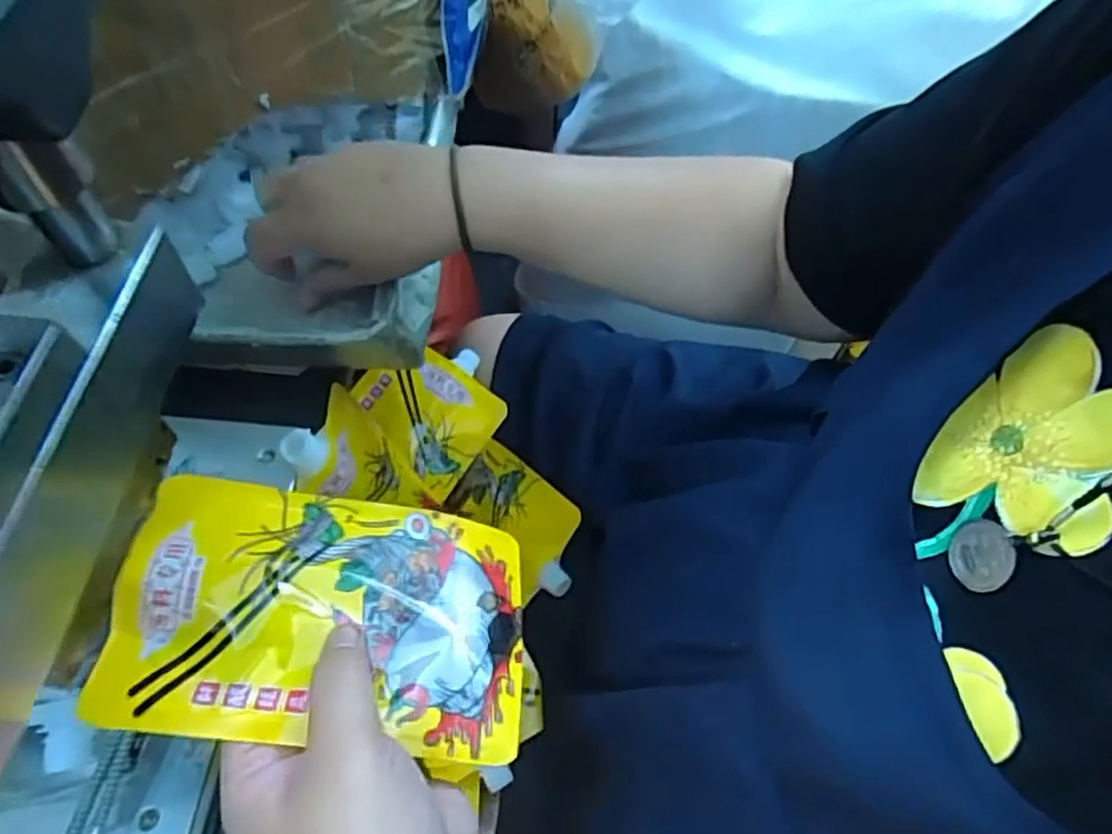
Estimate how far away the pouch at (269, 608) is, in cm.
31.0
